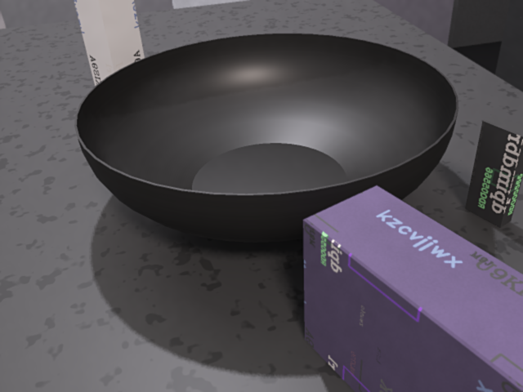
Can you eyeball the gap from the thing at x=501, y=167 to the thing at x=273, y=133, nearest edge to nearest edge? 1.4 centimetres
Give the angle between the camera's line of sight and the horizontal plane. 34°
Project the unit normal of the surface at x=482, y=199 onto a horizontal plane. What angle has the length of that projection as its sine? 90°
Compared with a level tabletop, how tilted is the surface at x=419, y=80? 79°
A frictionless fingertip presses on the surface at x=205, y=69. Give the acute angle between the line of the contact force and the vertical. 68°
